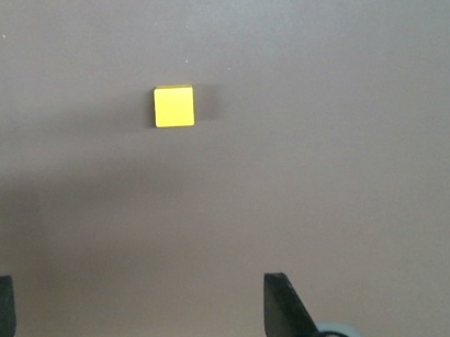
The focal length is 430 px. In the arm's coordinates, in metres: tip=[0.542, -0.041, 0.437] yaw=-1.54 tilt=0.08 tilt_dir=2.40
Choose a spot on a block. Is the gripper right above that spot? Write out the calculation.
Block: pixel (172, 98)
Going straight down, the gripper lands at: (172, 120)
Offset right in the image ≈ 0.001 m
Offset up in the image ≈ 0.029 m
Image right, in the arm's axes = (cos(yaw), sin(yaw)) = (cos(-1.54), sin(-1.54)) = (0.031, -1.000)
Image up, in the arm's axes = (-sin(yaw), cos(yaw)) = (1.000, 0.031)
Move = offset right × image right + offset up × image up = 0.001 × (0.031, -1.000) + 0.029 × (1.000, 0.031) = (0.029, 0.000) m
Target = tip + move = (0.542, -0.041) + (0.029, 0.000) = (0.571, -0.041) m
Length of the move = √(0.029² + 0.000²) = 0.029 m
Lined up (within 0.02 m)? 0.029 ≥ 0.02, so no
